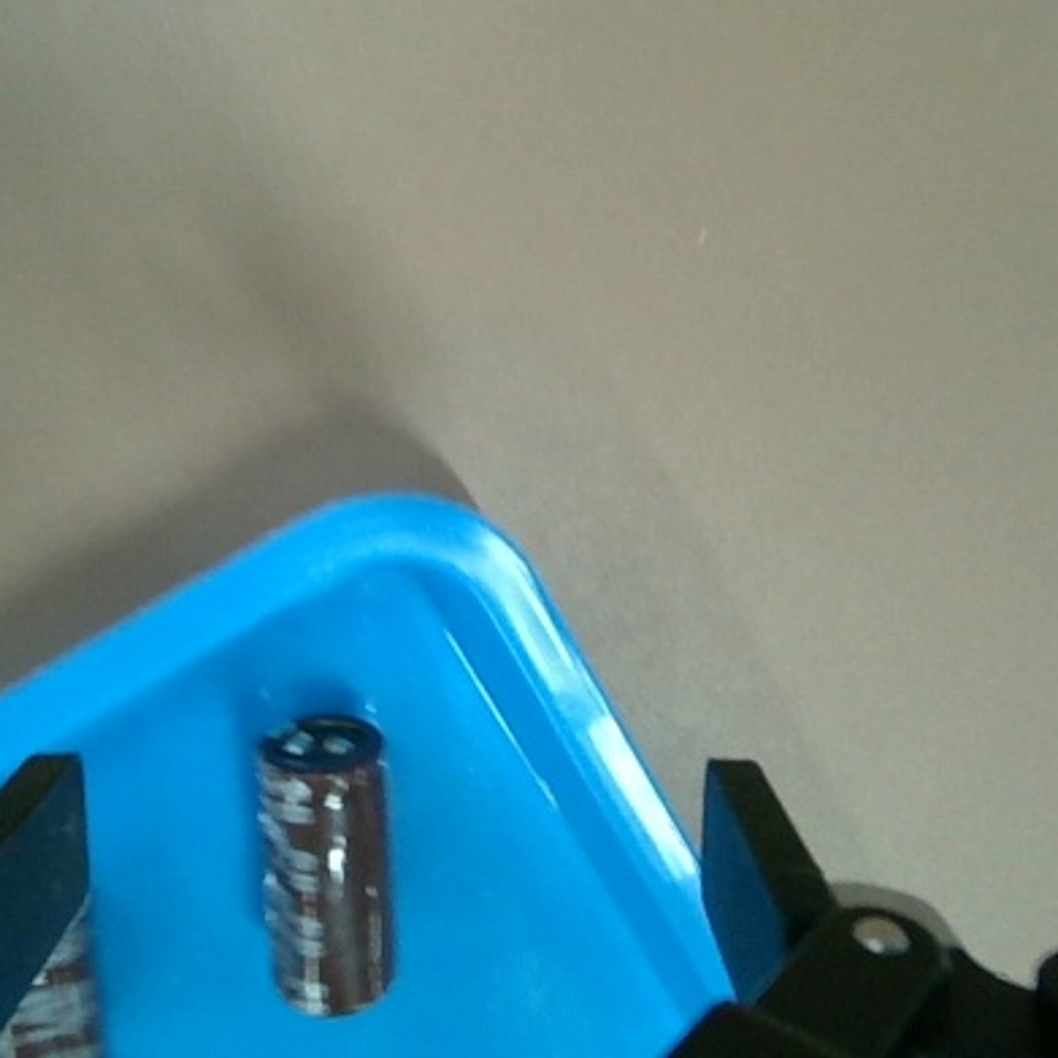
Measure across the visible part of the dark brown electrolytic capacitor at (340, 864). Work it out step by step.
Physical size ≈ 2.8 cm
Opposite edges: (268, 868), (387, 862)
Size in the image = √((387 − 268)² + (868 − 862)²) = 119 px
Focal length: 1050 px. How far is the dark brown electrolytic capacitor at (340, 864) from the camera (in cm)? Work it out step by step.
Depth = focal length × physical size / size in the image = 1050 × 2.8 / 119 = 24.7 cm
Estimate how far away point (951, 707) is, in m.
0.285
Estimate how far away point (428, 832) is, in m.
0.263
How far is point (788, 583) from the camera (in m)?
0.270
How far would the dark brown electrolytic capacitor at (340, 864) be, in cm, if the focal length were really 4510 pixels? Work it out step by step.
Depth = focal length × physical size / size in the image = 4510 × 2.8 / 119 = 106.1 cm
